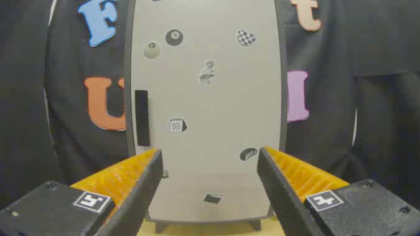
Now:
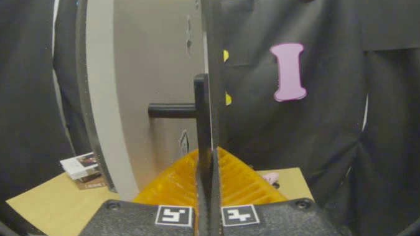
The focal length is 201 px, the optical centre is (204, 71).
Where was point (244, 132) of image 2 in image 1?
hidden
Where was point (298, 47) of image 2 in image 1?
[304, 74]
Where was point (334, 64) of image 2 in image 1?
[329, 88]
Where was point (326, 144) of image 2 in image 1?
[322, 155]
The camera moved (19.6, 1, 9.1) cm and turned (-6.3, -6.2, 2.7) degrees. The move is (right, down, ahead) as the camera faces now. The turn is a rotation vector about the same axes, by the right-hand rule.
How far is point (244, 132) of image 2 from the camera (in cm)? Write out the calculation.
In image 1: hidden, so can't triangulate
Depth by eye ≈ 88.6 cm
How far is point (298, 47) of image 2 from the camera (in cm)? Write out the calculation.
In image 1: (304, 74)
Lens distortion: too large to triangulate
Depth by eye ≈ 81.9 cm
